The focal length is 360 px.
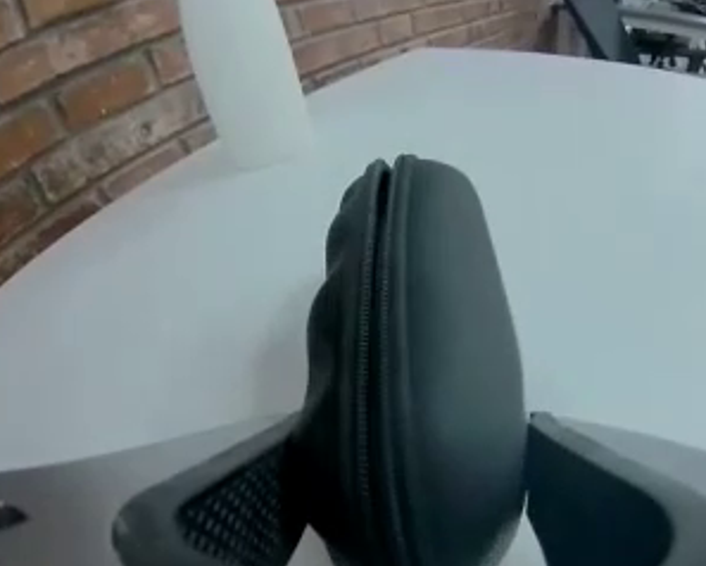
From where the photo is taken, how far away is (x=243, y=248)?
9.63 inches

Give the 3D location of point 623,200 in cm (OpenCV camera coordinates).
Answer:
(17.8, -5.2, 19.1)

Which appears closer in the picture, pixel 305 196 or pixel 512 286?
pixel 512 286

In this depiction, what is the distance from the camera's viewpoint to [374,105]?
395 mm

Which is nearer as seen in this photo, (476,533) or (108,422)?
(476,533)

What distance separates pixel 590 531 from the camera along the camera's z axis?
2.66 inches

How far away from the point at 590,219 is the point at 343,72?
544 mm

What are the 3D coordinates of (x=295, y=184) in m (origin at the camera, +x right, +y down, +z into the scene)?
(-0.048, -0.080, 0.291)

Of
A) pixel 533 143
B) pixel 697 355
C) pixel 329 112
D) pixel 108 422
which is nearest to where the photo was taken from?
pixel 697 355

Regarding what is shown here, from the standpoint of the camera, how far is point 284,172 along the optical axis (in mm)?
312

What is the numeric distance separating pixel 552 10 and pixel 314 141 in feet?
5.335

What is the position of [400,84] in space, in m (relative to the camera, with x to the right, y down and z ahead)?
(0.058, -0.272, 0.445)

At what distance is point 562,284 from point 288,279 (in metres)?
0.151

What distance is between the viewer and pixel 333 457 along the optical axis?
3.41 inches

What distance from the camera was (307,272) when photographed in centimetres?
21.3

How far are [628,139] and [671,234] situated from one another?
0.139m

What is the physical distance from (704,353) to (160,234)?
0.362 metres

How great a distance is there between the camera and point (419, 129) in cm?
32.3

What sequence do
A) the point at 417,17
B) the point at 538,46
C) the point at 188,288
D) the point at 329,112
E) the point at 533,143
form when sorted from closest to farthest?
the point at 188,288 → the point at 533,143 → the point at 329,112 → the point at 417,17 → the point at 538,46

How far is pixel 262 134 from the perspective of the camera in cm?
31.2

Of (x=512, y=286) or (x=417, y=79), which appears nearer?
(x=512, y=286)

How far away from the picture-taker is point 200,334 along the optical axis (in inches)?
7.79

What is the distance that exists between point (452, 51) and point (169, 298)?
0.607 meters
